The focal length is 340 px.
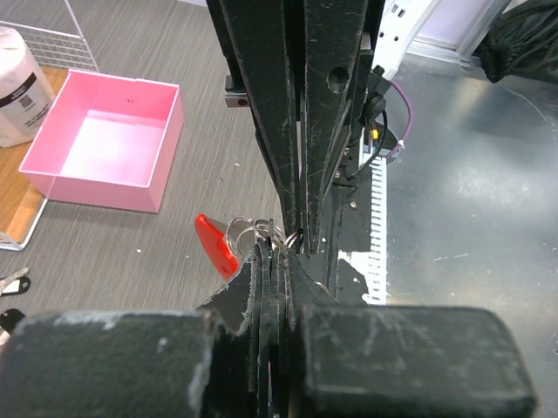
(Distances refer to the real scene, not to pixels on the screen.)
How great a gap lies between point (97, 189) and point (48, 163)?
0.089 meters

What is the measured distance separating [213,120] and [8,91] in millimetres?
261

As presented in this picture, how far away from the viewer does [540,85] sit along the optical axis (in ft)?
2.297

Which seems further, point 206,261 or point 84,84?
point 84,84

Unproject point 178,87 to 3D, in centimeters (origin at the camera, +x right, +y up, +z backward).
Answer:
(-14.1, 17.1, -47.2)

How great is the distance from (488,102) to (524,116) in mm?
72

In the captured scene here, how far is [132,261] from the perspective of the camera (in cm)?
43.0

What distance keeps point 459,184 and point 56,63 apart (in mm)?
682

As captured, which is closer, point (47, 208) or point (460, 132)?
point (47, 208)

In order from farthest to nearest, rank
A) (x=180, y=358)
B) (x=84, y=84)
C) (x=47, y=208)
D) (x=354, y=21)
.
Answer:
1. (x=84, y=84)
2. (x=47, y=208)
3. (x=354, y=21)
4. (x=180, y=358)

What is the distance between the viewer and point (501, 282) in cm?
48.6

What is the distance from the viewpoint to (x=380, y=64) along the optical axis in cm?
41.4

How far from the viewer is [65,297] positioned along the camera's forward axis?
400 mm

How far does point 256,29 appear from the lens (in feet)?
0.392

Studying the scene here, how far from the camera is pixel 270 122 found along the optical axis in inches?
5.48

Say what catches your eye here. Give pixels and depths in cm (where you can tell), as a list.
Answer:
- keyring [251, 231]
- pink tray [105, 144]: 49.9 cm

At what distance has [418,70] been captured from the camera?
679mm

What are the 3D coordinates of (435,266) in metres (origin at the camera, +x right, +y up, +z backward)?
(0.221, -0.078, -0.484)
